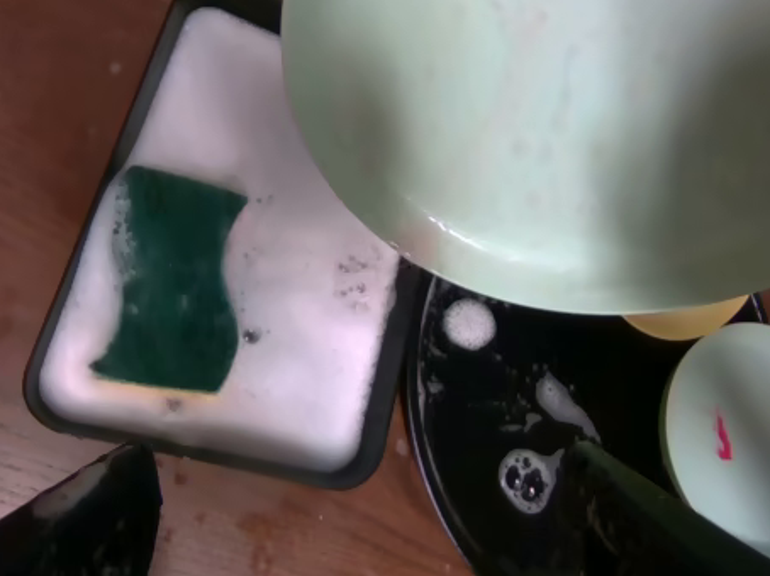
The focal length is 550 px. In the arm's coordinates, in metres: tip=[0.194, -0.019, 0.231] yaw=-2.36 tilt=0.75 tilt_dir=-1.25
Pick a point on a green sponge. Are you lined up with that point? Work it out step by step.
Green sponge: pixel (168, 275)
Going straight down, the gripper lands at: (198, 410)
Gap right in the picture ≈ -0.022 m
Gap up in the picture ≈ 0.071 m
Picture right, in the arm's axes = (cos(yaw), sin(yaw)) = (cos(-2.36), sin(-2.36)) = (-0.710, -0.704)
Picture up, in the arm's axes = (-sin(yaw), cos(yaw)) = (0.704, -0.710)
Move = gap right * picture right + gap up * picture up = -0.022 * (-0.710, -0.704) + 0.071 * (0.704, -0.710) = (0.066, -0.035) m
Target = tip + move = (0.194, -0.019) + (0.066, -0.035) = (0.260, -0.054) m
Distance to move = sqrt(0.066^2 + (-0.035)^2) = 0.075 m
Lined up (within 0.02 m)? 0.075 >= 0.02, so no
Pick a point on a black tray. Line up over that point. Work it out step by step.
Black tray: pixel (494, 412)
Going straight down, the gripper lands at: (198, 410)
Gap right in the picture ≈ 0.199 m
Gap up in the picture ≈ -0.003 m
Picture right, in the arm's axes = (cos(yaw), sin(yaw)) = (cos(-2.36), sin(-2.36)) = (-0.710, -0.704)
Picture up, in the arm's axes = (-sin(yaw), cos(yaw)) = (0.704, -0.710)
Move = gap right * picture right + gap up * picture up = 0.199 * (-0.710, -0.704) + (-0.003) * (0.704, -0.710) = (-0.143, -0.138) m
Target = tip + move = (0.194, -0.019) + (-0.143, -0.138) = (0.051, -0.157) m
Distance to move = sqrt((-0.143)^2 + (-0.138)^2) = 0.199 m
Lined up before moving (within 0.02 m)? 0.199 >= 0.02, so no
